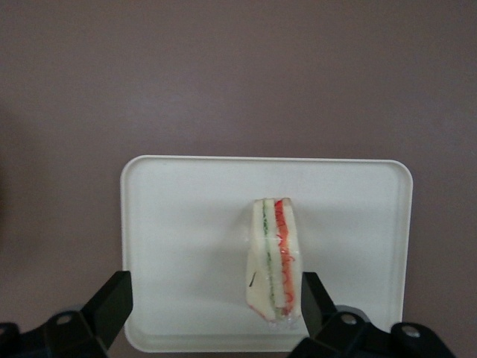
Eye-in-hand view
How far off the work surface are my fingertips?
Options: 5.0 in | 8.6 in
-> 8.6 in
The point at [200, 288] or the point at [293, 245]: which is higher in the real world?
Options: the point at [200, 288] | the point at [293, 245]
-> the point at [293, 245]
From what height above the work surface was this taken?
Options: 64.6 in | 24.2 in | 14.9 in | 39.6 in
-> 14.9 in
